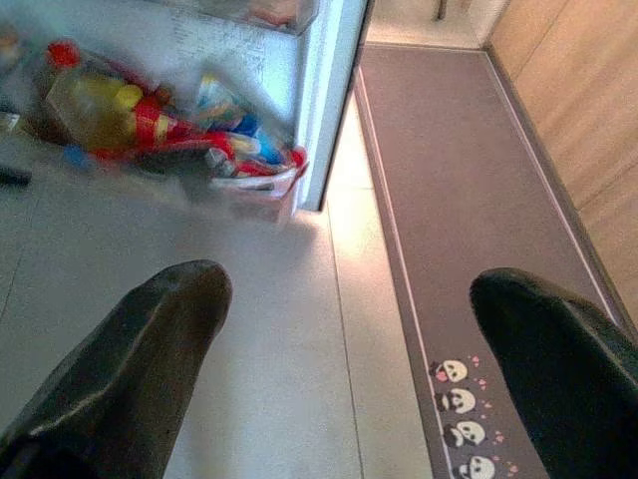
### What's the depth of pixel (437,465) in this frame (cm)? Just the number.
66.0

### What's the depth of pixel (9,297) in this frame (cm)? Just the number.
68.0

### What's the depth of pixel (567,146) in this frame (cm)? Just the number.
99.5

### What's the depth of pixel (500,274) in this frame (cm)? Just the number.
9.2

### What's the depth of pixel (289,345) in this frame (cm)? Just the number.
72.2

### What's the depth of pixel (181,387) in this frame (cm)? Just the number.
7.9

